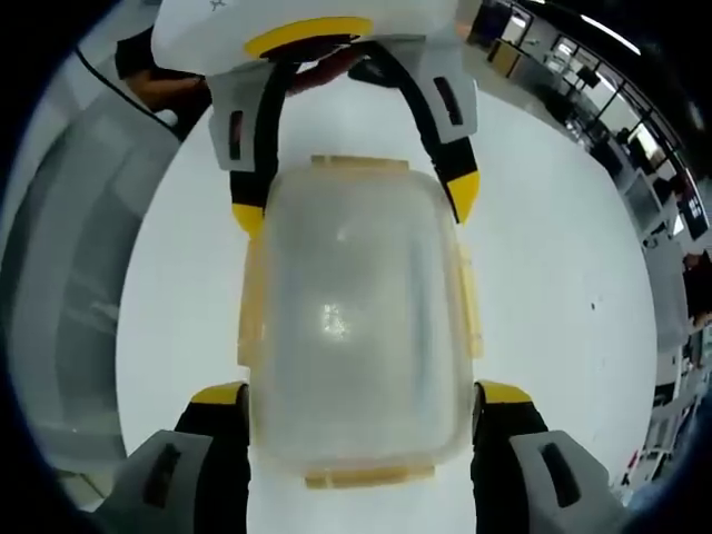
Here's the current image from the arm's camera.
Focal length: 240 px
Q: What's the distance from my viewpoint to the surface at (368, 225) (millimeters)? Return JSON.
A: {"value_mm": 140}
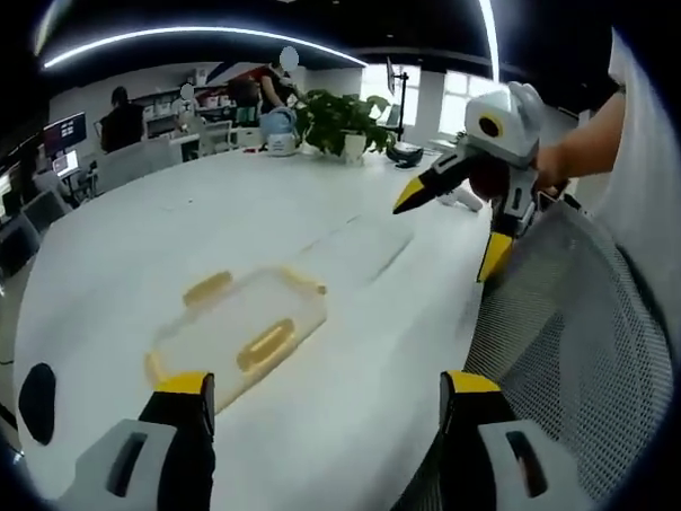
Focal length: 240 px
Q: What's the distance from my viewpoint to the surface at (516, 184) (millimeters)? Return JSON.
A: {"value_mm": 192}
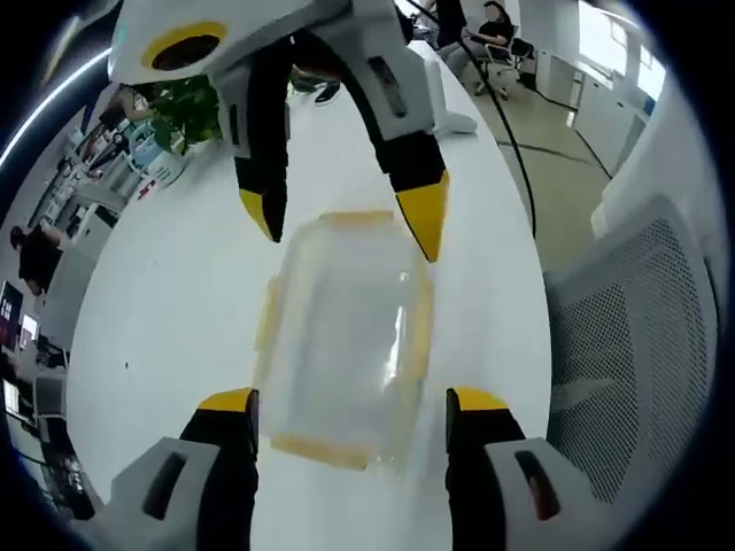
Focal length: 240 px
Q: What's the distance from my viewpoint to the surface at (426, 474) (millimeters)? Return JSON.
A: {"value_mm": 150}
